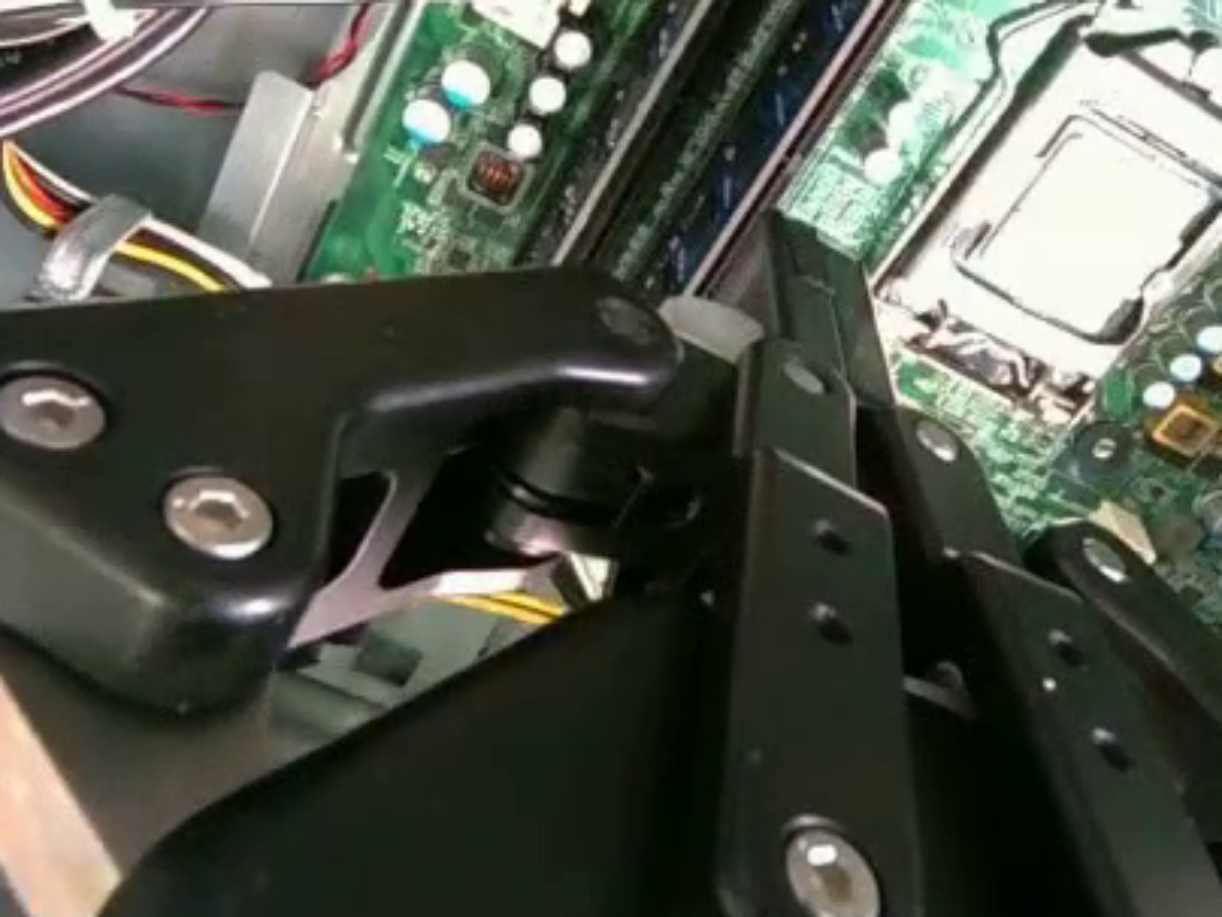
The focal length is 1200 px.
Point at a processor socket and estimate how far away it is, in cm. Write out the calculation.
Location: (1075, 216)
Edge pixels: (977, 333), (1183, 87)
Apparent span = √((1183 − 977)² + (333 − 87)²) = 321 px
Real span ≈ 5.5 cm
Depth = focal length × real span ÷ apparent span = 1200 × 5.5 ÷ 321 = 20.6 cm
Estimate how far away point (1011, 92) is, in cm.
20.2
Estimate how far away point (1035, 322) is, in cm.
22.2
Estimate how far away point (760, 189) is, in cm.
19.9
